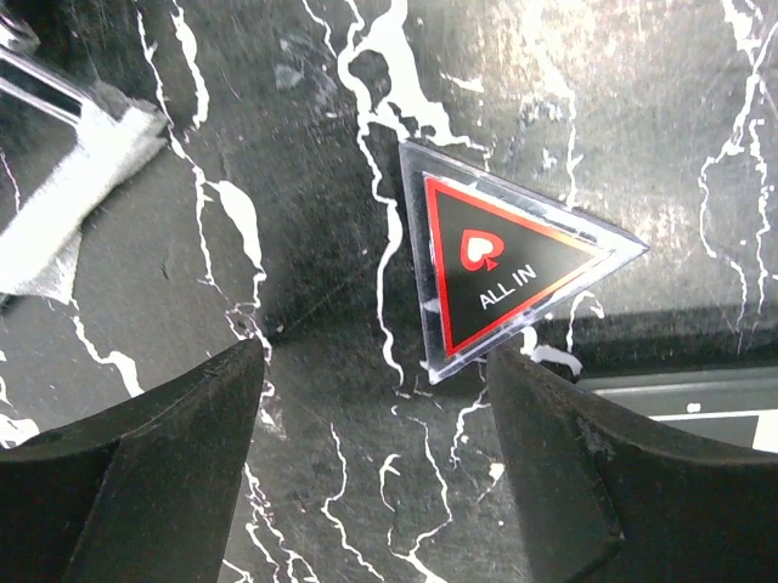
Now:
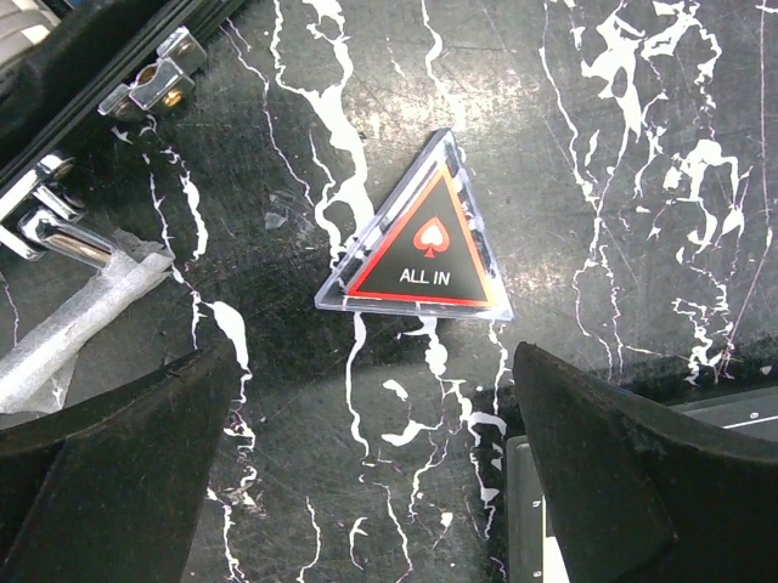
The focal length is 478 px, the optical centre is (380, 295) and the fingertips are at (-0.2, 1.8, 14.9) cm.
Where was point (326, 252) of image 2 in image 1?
[352, 120]
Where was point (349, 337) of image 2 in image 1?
[381, 235]
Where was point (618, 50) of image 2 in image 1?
out of view
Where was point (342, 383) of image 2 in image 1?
[372, 293]
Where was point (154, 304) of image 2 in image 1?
[153, 181]
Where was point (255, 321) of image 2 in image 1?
[268, 208]
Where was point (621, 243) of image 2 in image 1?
out of view
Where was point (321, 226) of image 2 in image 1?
[346, 85]
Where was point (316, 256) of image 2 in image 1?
[340, 127]
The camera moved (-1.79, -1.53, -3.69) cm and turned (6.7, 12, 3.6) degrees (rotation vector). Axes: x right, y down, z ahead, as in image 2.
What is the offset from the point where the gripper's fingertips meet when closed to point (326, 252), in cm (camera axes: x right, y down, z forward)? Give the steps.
In image 1: (352, 120)
Lens distortion: small
Corrected for the turn = (352, 120) rotated by (-6.7, -12, -3.6) degrees = (242, 181)
Shift in x = 242 − 326 = -84 px
Pixels from centre = 242 − 380 = -138 px
Depth = (focal length × move right − pixels from centre × move ahead) ÷ shift = (478 × (-1.79) − (-138) × (-3.69)) ÷ (-84) = (-855.62 − 509.22) ÷ (-84) = -1364.84 ÷ (-84) = 16.2 cm
Right of the camera = (x − centre x) × depth ÷ focal length = (326 − 380) × 16.2 ÷ 478 = -1.8 cm
Down from the camera = (y − centre y) × depth ÷ focal length = (252 − 295) × 16.2 ÷ 478 = -1.5 cm
From the fingertips = (right, down, depth) − fingertips = (-1.8, -1.5, 16.2) − (-0.2, 1.8, 14.9) = (-1.6, -3.3, 1.3) cm
Would closing now pinch that exact spot? no
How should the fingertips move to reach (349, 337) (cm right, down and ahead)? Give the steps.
In image 1: (381, 235)
Lens distortion: small
Corrected for the turn = (381, 235) rotated by (-6.7, -12, -3.6) degrees = (278, 294)
Shift in x = 278 − 349 = -71 px
Pixels from centre = 278 − 380 = -102 px
Depth = (focal length × move right − pixels from centre × move ahead) ÷ shift = (478 × (-1.79) − (-102) × (-3.69)) ÷ (-71) = (-855.62 − 376.38) ÷ (-71) = -1232 ÷ (-71) = 17.4 cm
Right of the camera = (x − centre x) × depth ÷ focal length = (349 − 380) × 17.4 ÷ 478 = -1.1 cm
Down from the camera = (y − centre y) × depth ÷ focal length = (337 − 295) × 17.4 ÷ 478 = 1.5 cm
From the fingertips = (right, down, depth) − fingertips = (-1.1, 1.5, 17.4) − (-0.2, 1.8, 14.9) = (-0.9, -0.3, 2.5) cm
Would closing now pinch that exact spot? no
